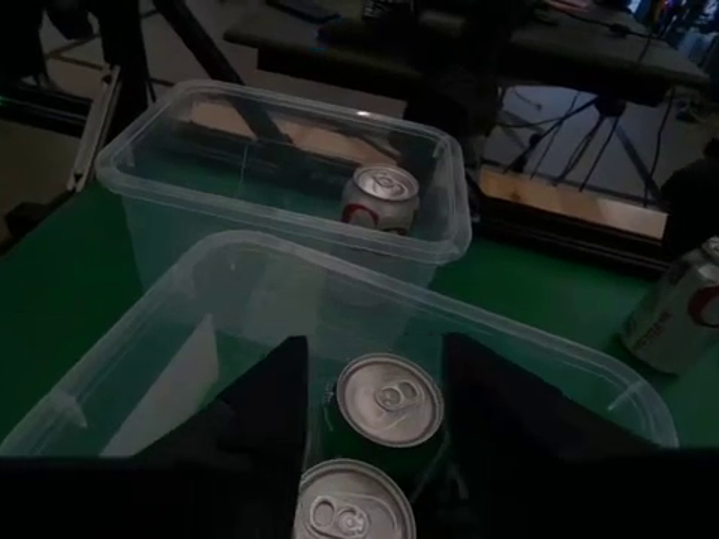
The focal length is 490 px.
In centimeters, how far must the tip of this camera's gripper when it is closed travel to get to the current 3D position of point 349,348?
20.1

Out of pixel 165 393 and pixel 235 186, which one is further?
pixel 235 186

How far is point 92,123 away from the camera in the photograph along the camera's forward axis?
1.739 ft

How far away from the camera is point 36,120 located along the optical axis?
616 mm

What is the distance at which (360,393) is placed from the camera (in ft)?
0.804

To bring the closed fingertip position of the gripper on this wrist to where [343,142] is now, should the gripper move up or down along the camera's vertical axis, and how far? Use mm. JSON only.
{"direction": "up", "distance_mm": 142}

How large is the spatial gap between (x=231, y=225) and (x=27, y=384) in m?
0.197

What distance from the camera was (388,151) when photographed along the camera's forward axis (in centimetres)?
48.2

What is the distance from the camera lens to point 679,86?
2.689 ft

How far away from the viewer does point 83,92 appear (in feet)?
2.144

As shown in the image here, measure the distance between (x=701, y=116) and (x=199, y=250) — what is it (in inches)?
186.86

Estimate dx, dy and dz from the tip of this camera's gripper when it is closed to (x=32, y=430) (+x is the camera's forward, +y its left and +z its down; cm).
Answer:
(6.7, 12.7, 4.3)

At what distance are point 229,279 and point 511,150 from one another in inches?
106.26

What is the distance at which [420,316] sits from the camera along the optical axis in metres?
0.285

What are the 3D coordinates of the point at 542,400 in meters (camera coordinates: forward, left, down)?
(0.075, -0.027, 0.020)

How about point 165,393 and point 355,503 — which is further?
point 165,393

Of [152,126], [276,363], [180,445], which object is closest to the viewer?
[180,445]

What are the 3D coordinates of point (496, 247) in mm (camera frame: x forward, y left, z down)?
(597, -161, -26)

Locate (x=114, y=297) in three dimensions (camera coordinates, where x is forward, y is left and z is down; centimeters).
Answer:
(41.9, 21.9, 2.5)

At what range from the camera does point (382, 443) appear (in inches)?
8.92

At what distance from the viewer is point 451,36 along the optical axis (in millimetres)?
825

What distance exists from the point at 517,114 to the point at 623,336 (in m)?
2.751

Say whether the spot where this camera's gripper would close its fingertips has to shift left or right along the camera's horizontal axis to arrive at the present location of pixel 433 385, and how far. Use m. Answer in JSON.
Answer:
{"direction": "right", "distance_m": 0.037}

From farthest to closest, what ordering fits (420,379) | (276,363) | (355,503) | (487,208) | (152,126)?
(487,208), (152,126), (420,379), (355,503), (276,363)

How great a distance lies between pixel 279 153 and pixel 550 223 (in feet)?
1.162

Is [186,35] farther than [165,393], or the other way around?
[186,35]

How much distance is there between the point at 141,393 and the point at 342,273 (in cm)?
12.6
